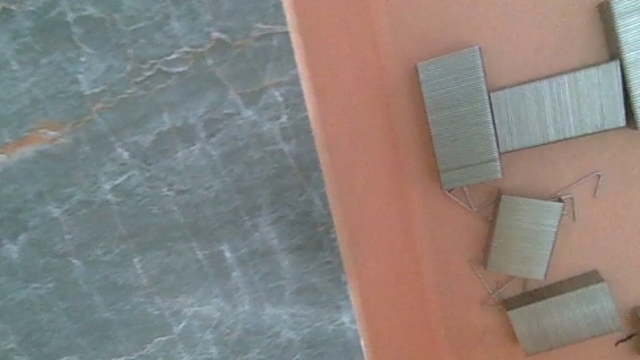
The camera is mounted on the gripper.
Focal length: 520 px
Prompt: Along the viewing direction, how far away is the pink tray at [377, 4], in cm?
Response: 11 cm

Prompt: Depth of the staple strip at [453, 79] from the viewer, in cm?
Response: 11 cm

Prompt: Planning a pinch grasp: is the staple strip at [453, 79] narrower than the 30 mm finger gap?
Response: Yes

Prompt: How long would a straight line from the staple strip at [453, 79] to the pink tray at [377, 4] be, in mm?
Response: 22 mm

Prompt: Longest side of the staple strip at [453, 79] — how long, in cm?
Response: 3 cm

